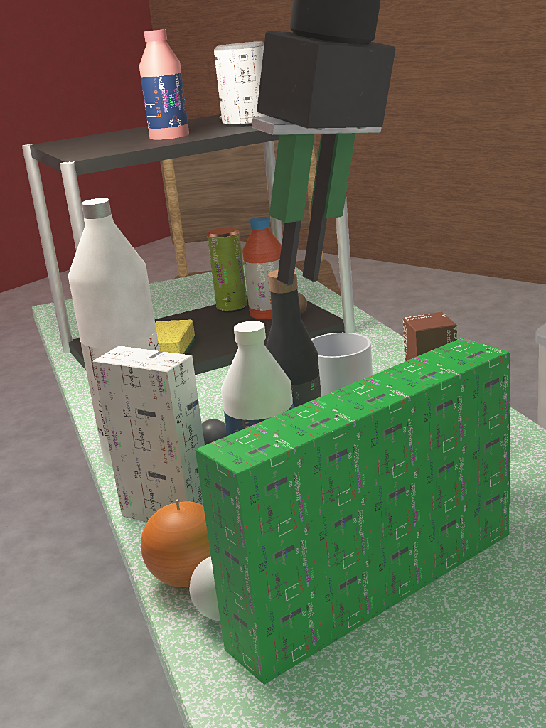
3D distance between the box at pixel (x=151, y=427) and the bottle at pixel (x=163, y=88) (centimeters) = 55
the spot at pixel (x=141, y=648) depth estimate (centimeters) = 179
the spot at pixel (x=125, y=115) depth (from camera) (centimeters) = 454
